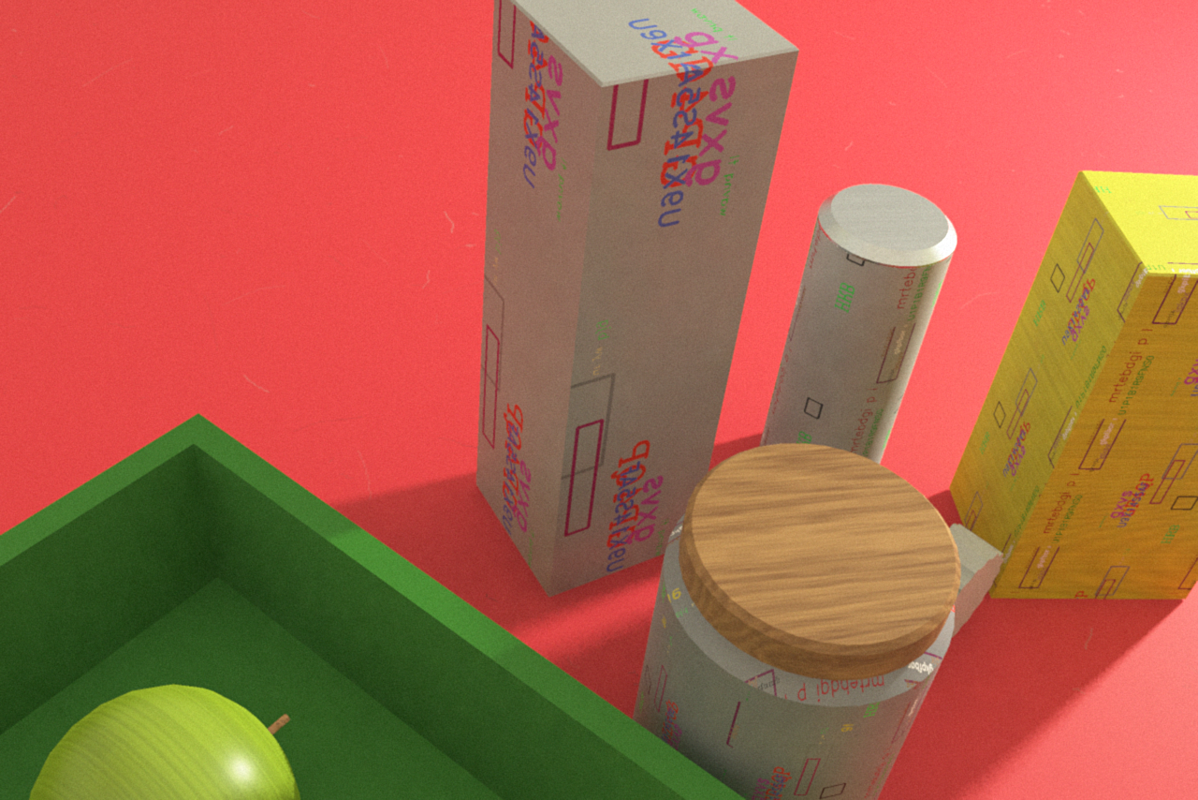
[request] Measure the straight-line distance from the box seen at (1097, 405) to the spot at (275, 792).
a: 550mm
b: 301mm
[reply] b
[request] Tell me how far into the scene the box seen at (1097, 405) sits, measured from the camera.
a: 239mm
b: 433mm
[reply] b
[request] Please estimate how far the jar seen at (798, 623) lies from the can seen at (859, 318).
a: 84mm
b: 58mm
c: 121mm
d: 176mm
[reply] d
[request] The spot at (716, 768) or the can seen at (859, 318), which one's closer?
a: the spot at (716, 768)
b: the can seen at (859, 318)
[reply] a
